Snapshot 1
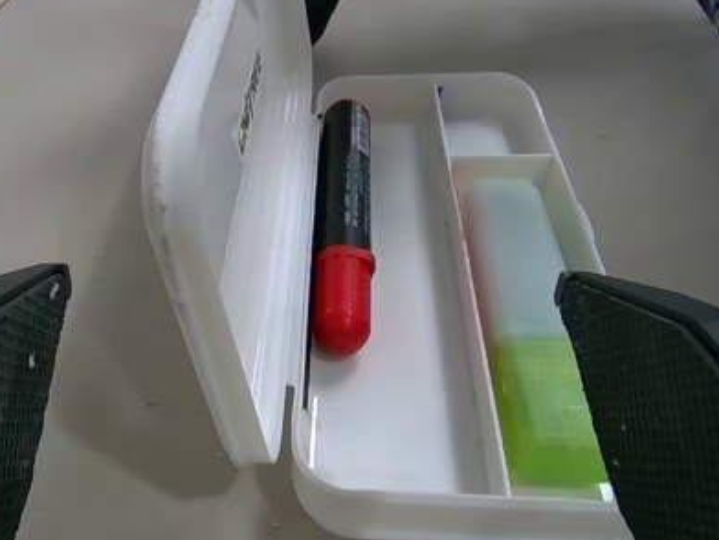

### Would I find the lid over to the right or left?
Left

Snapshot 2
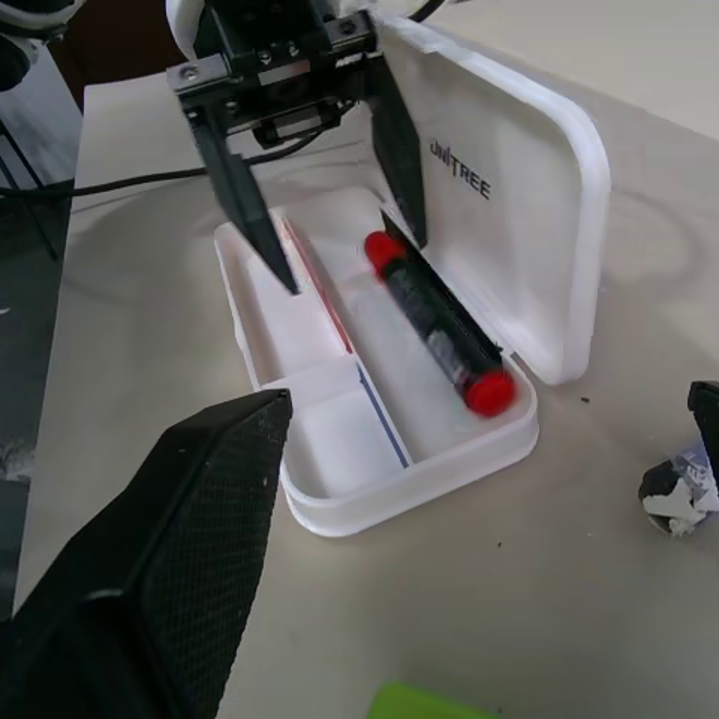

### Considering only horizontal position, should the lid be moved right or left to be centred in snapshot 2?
Left

